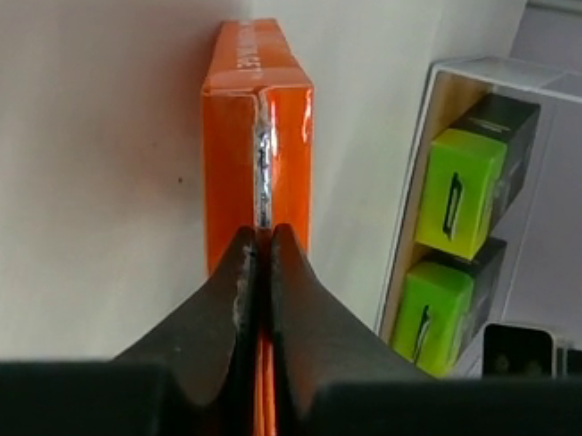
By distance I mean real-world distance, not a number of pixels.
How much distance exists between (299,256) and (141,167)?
182 millimetres

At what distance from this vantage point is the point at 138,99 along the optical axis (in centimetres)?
27.9

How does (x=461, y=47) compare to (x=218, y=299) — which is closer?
(x=218, y=299)

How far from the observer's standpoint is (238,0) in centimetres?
31.8

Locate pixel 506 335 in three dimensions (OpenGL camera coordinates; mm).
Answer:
(112, -60, -376)

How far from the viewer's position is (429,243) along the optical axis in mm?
638

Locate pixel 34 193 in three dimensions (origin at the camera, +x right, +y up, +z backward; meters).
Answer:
(-0.092, 0.009, -0.247)

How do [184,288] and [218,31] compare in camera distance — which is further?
[184,288]

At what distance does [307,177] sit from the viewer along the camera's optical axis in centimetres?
15.8

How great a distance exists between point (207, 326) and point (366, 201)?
0.46 metres

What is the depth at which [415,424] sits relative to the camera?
0.110ft

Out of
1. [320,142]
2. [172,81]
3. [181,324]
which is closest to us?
[181,324]

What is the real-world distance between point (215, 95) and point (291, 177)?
25mm

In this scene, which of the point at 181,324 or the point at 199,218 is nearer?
the point at 181,324

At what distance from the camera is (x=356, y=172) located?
514 mm

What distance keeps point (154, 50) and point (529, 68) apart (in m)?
0.52

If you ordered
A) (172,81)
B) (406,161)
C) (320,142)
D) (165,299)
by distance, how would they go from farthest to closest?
1. (406,161)
2. (320,142)
3. (165,299)
4. (172,81)

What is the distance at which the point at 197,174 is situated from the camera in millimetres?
333

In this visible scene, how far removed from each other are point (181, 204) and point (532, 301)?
0.62m

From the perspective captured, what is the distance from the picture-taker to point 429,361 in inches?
26.03

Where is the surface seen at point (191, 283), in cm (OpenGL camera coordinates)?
(-5.1, -3.3, -36.0)

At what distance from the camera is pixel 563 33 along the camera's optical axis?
0.87 m
